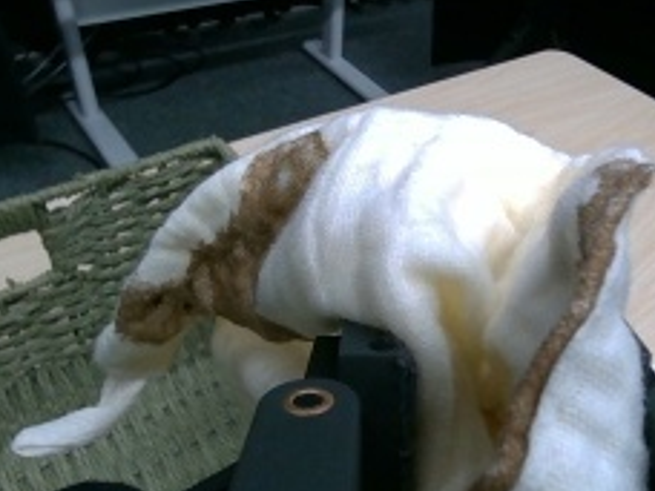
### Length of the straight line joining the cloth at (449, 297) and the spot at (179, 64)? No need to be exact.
2082 mm

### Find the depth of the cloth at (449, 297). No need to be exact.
85 mm

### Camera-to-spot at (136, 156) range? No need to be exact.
1613 mm

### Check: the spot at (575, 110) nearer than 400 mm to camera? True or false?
False

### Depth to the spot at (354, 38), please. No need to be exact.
2145 mm

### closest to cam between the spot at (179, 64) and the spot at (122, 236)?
The spot at (122, 236)

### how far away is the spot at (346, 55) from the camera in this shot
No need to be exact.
2051 mm

